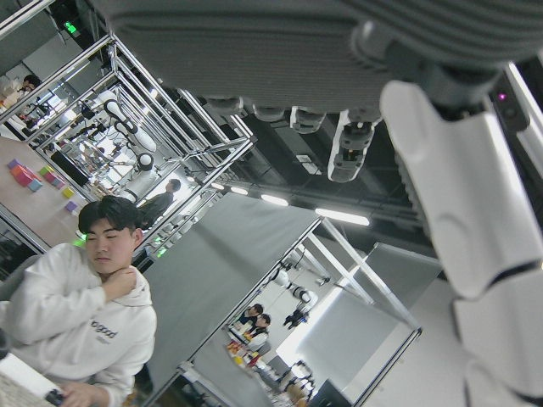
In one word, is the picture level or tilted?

Tilted

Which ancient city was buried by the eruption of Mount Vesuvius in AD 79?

Pompeii was buried by that eruption, along with nearby towns such as Herculaneum.

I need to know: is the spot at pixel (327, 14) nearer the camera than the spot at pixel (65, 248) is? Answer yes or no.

yes

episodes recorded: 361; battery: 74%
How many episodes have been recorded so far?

361 episodes

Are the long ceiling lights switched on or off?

Switched on

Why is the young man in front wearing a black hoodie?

His hoodie is actually white, not black.

